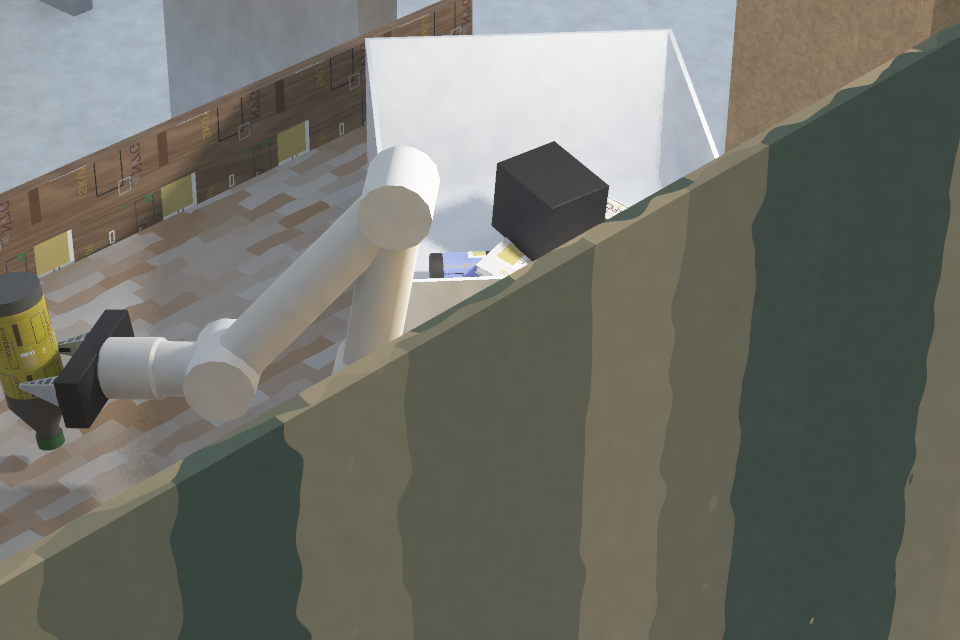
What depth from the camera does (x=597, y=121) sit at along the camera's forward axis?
298.5cm

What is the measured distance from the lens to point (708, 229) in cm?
199.4

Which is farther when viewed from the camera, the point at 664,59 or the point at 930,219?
the point at 664,59

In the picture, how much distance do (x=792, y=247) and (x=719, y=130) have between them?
3.063 meters

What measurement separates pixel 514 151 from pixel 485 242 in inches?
6.73

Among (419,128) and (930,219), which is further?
(419,128)

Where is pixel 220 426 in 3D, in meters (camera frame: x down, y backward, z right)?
(0.121, -2.546, -0.295)

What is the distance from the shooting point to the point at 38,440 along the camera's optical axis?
8.069 ft

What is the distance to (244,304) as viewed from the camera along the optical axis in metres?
2.763

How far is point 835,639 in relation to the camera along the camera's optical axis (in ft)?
8.354

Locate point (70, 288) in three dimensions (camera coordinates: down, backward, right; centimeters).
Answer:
(-3.9, -279.0, -50.9)

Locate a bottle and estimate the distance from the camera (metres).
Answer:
[28, 355], 2.379 metres

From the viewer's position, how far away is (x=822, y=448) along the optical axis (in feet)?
7.656

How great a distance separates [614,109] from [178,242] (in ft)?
1.972

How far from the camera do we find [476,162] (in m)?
3.002

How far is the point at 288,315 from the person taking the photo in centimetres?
230.2

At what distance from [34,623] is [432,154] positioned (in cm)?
154.1

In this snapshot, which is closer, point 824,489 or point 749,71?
point 824,489
